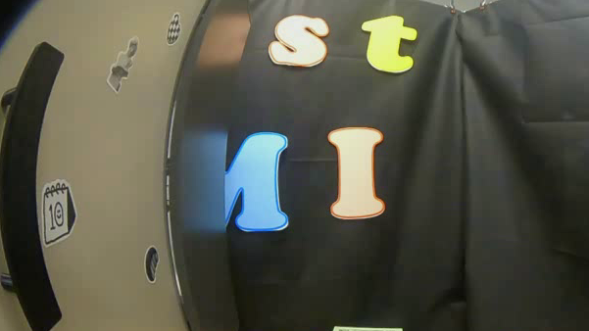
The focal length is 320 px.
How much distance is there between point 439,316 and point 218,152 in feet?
2.551

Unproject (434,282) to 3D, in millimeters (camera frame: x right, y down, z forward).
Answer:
(375, 371, 743)

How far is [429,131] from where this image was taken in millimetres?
829

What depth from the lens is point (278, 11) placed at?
3.047 feet

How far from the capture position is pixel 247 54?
2.934ft

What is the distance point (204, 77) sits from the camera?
1.502ft

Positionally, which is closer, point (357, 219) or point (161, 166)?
point (161, 166)

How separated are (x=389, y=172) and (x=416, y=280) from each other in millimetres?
359

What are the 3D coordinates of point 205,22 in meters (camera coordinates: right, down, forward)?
(-0.153, -0.234, 0.405)

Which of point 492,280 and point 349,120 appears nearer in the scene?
point 492,280

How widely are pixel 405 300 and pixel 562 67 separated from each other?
0.847m

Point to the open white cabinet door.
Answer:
(106,249)

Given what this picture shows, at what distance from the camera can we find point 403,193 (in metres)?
0.830

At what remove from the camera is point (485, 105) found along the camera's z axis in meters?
0.715

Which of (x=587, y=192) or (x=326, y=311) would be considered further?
(x=326, y=311)

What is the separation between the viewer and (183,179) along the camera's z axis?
420mm

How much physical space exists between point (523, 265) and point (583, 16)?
767 mm

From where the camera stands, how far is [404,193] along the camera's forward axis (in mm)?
829
